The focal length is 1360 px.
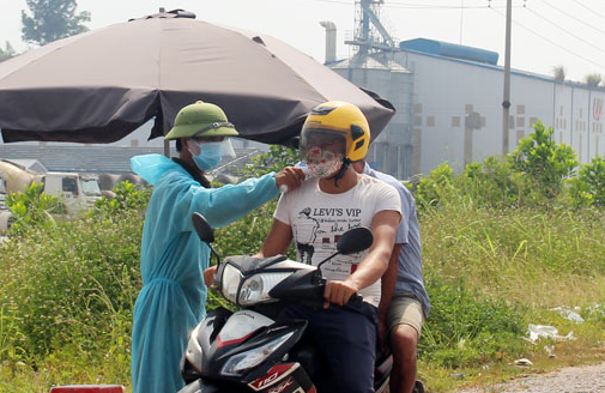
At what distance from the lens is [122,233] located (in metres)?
12.4

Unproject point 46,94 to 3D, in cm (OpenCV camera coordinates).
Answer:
(-148, -59, 805)

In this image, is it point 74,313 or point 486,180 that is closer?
point 74,313

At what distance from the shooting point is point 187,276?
6497 mm

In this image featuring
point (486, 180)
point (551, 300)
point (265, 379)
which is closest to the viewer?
point (265, 379)

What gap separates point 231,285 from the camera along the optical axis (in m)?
5.75

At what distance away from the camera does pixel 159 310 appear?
644cm

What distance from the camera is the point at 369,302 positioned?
5.98 meters

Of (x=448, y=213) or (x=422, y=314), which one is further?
(x=448, y=213)

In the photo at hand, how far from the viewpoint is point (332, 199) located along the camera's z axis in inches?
240

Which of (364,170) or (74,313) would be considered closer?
(364,170)

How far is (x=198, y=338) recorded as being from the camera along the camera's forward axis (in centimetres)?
573

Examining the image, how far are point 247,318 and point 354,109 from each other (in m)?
1.08

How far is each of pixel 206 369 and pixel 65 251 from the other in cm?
683

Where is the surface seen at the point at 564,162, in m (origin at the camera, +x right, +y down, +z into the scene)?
(5.38, -0.71, 27.65)

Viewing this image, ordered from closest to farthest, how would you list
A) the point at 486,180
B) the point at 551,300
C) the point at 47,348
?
the point at 47,348 < the point at 551,300 < the point at 486,180

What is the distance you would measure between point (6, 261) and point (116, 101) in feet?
16.3

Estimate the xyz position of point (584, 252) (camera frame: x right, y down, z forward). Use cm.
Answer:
(403, 80, 1923)

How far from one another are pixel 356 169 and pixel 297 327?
930 mm

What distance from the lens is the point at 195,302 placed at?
6.56 m

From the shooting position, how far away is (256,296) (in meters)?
5.68

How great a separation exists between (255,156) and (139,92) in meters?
6.38

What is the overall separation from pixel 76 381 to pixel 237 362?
5.06 m
